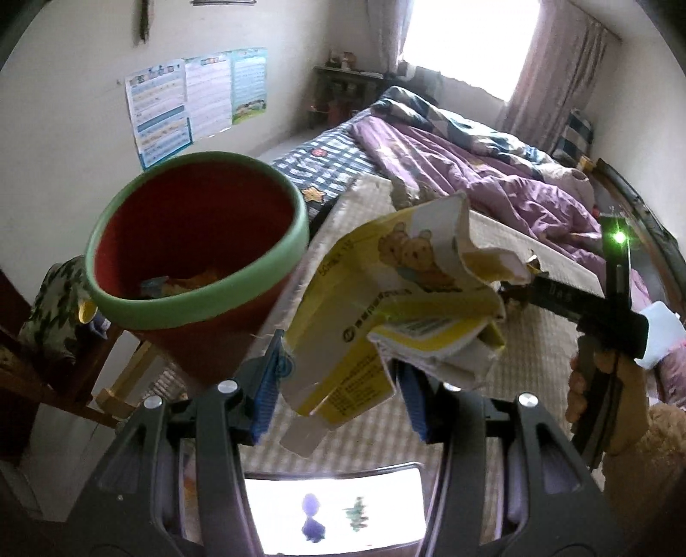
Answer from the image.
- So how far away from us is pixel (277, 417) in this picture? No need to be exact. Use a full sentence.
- The distance from the camera to pixel (277, 417) comes out to 17 cm.
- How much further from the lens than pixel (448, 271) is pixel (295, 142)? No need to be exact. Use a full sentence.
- Measured from the camera, pixel (295, 142) sits behind pixel (448, 271) by 219 cm.
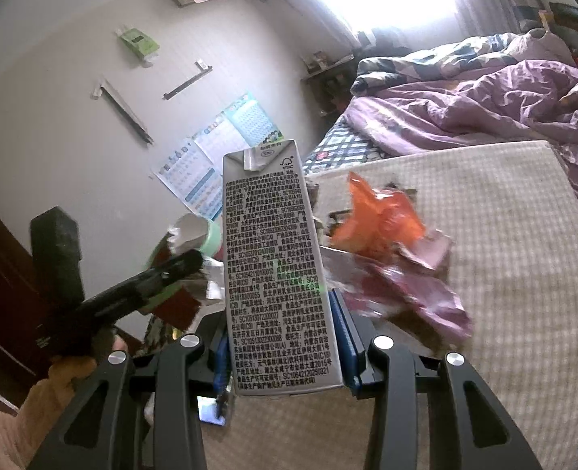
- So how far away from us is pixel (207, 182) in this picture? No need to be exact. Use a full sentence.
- The distance from the camera to pixel (207, 182) comes out to 175 cm.
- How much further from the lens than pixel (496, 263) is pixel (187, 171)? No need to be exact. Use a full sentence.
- Measured from the camera, pixel (187, 171) sits behind pixel (496, 263) by 146 cm.
